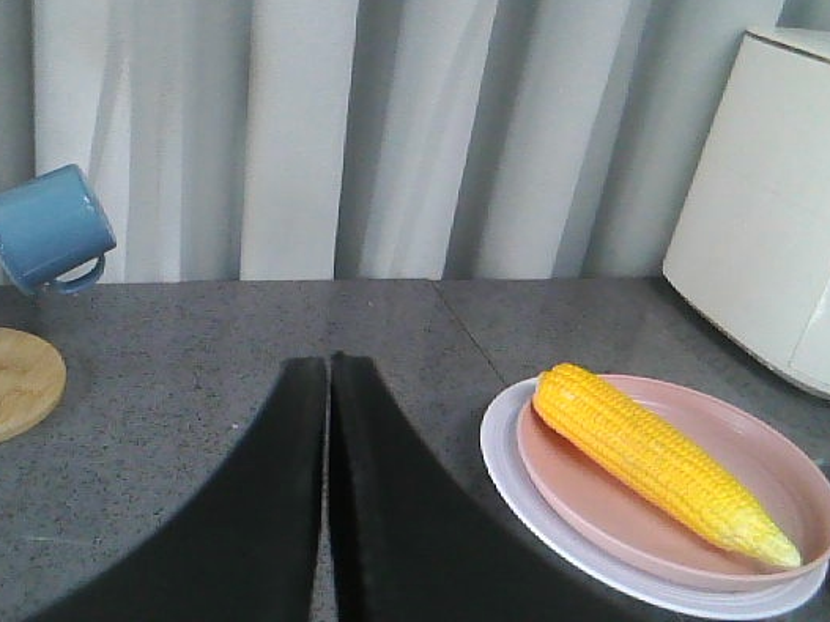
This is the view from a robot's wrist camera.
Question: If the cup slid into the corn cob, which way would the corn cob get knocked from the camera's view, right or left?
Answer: right

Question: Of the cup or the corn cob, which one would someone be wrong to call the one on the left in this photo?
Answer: the corn cob

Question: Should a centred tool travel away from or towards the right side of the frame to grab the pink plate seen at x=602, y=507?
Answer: towards

